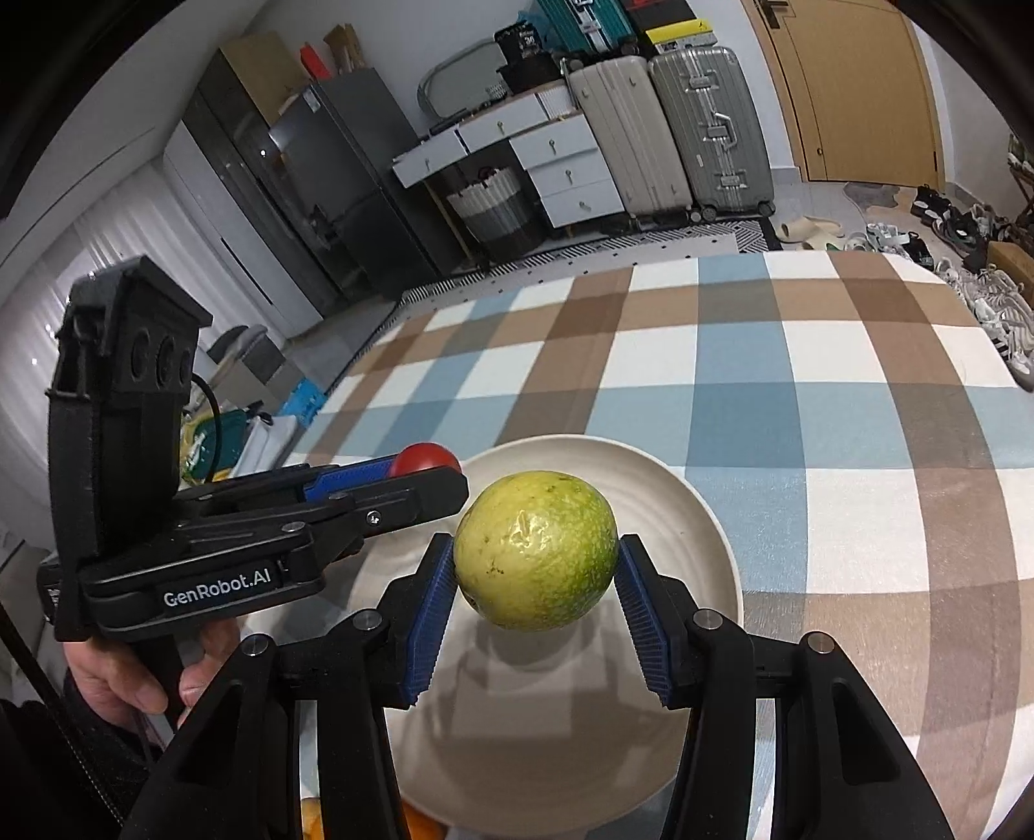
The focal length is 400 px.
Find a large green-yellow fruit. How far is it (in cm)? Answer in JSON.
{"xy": [536, 543], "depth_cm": 9.8}
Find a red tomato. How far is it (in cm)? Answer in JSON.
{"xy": [421, 456], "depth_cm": 16.3}
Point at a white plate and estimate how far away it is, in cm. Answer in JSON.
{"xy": [533, 733], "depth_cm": 13.8}
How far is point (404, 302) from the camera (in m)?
2.10
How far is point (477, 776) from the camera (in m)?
0.13
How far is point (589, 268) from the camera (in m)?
1.39
